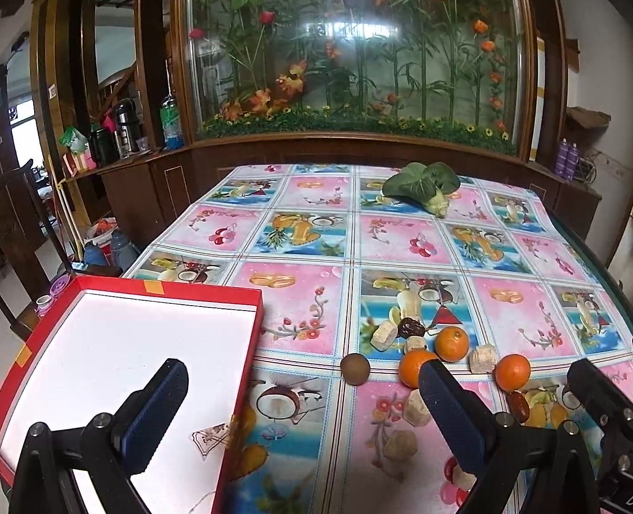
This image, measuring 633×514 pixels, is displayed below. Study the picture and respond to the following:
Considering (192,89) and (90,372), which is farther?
(192,89)

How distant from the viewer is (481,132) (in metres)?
1.15

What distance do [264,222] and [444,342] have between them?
32.1 cm

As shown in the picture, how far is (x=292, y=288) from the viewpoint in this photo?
30.3cm

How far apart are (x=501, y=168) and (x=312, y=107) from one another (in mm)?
1011

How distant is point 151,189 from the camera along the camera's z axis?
127.4 centimetres

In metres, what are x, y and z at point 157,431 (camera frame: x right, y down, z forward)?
(-0.053, 0.058, 0.068)

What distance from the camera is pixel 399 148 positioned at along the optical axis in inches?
47.24

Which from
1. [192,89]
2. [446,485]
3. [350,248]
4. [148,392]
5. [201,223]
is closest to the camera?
[148,392]

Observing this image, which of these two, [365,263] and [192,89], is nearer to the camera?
[365,263]

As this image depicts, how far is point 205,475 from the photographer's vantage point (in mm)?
132

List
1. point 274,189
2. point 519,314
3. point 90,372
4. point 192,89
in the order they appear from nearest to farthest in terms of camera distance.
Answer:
point 90,372 → point 519,314 → point 274,189 → point 192,89

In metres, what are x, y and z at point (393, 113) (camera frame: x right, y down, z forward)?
(0.382, -0.709, 1.192)

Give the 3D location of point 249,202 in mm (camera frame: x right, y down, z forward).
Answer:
(-125, -103, 499)

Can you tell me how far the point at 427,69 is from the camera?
1048 millimetres

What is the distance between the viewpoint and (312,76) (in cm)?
111.9

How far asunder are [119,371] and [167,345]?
0.184 feet

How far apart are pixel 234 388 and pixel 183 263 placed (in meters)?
0.21

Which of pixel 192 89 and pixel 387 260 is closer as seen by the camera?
pixel 387 260

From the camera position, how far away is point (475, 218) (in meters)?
0.46

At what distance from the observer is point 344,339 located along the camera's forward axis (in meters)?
0.24

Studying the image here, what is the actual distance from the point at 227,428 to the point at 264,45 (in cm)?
146.8

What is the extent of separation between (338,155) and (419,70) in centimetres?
62.5
